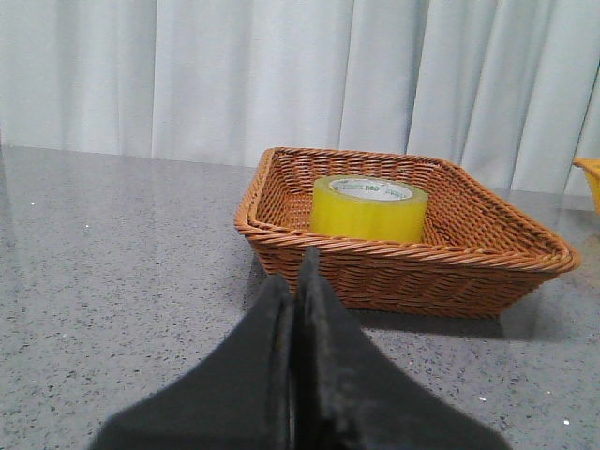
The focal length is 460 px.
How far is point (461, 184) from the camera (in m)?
0.519
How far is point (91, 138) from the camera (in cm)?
77.8
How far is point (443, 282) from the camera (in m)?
0.317
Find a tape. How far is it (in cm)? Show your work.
Position in the image: (352, 205)
Opposite edges: (313, 202), (425, 214)
Size in pixels = sqrt((425 - 313)**2 + (214 - 202)**2) = 113 px
Physical size ~ 10.4 cm
Distance = focal length * physical size / size in pixels = 460 * 10.4 / 113 = 42.3 cm
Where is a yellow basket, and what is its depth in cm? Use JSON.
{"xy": [586, 164], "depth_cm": 61.6}
